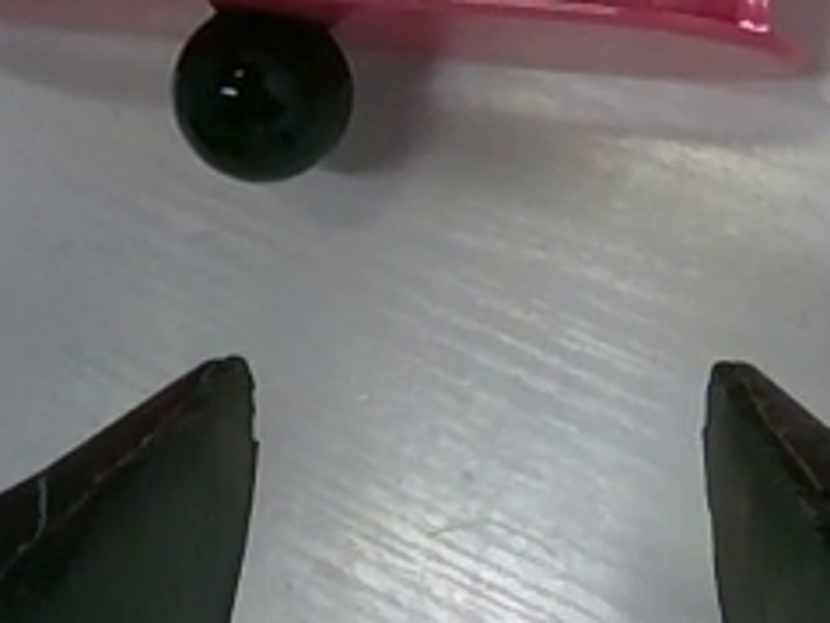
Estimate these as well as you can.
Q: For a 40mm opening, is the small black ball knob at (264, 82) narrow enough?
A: Yes
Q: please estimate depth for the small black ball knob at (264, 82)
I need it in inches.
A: Roughly 8.9in.
